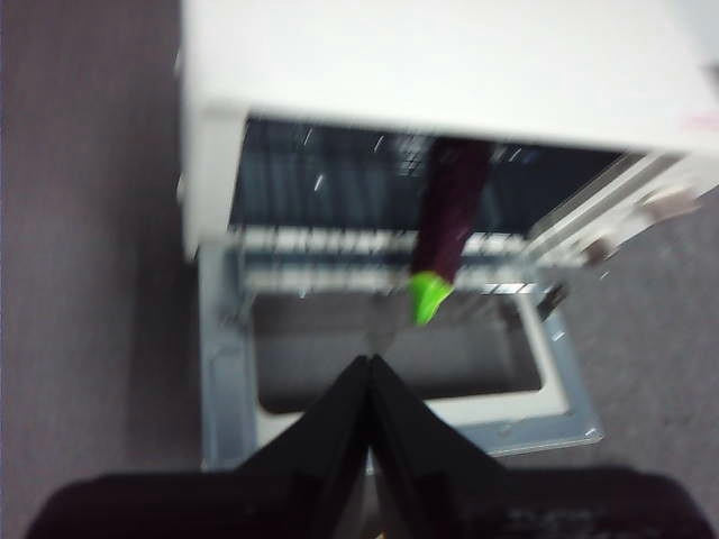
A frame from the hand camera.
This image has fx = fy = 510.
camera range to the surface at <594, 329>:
49.9cm.
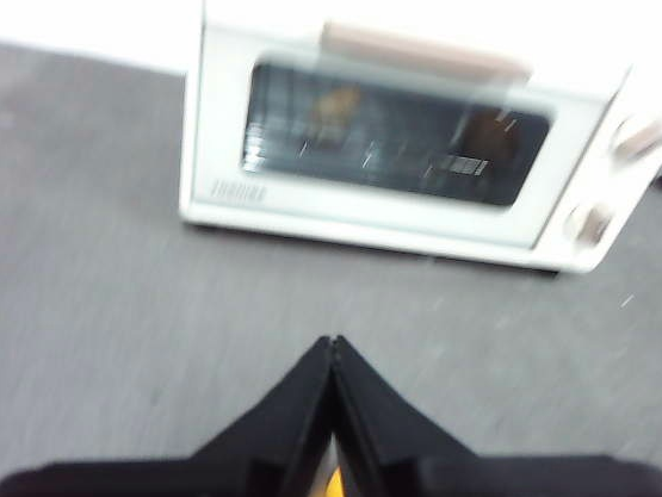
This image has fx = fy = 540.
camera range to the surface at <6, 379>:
31.2cm.
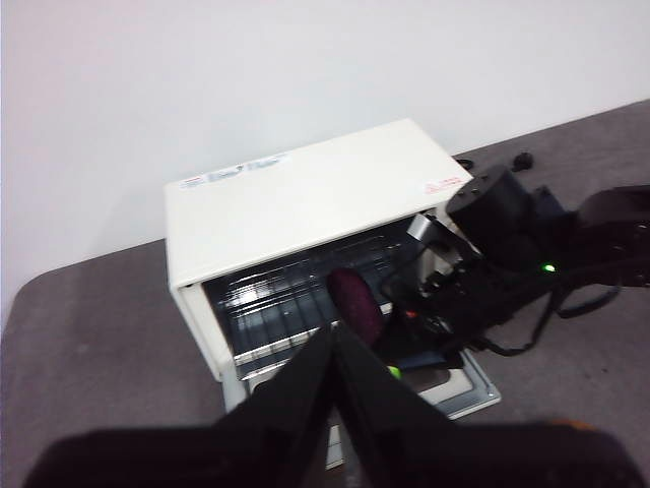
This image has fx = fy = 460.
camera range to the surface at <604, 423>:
51.3cm.
